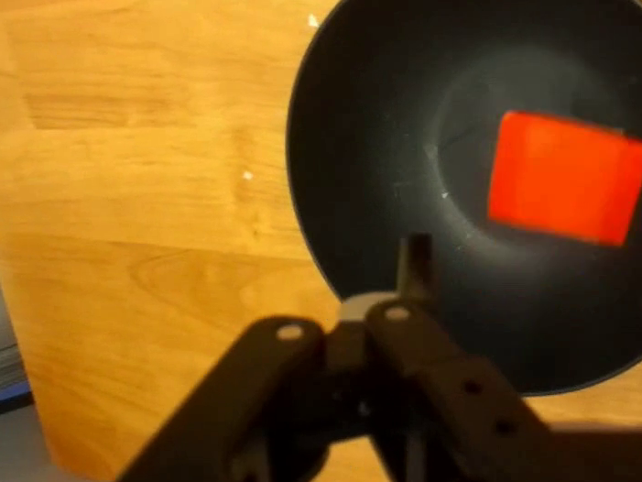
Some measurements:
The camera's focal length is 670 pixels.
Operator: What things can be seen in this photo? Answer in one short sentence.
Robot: A black bowl with a red-orange block in it, a wooden table and a dark gripper are in view.
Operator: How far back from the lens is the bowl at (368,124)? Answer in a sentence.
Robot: It's 12.4 inches away.
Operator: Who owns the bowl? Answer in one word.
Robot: Unknown
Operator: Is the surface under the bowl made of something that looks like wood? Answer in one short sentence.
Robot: Yes, the surface under the bowl looks like wood.
